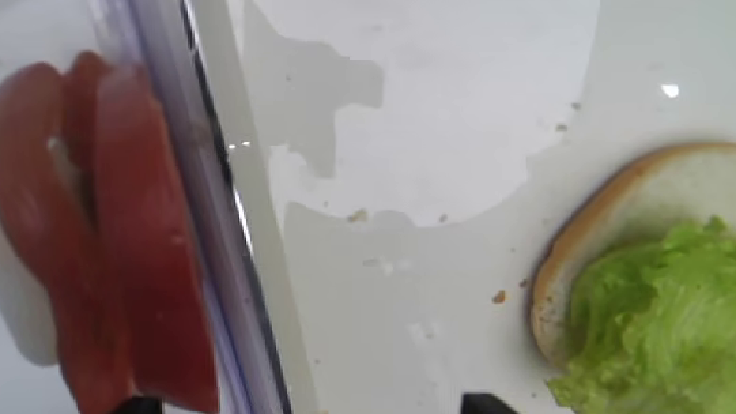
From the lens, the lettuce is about 7 inches away.
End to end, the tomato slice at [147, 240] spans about 3 inches.
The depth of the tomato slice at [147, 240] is 5 inches.
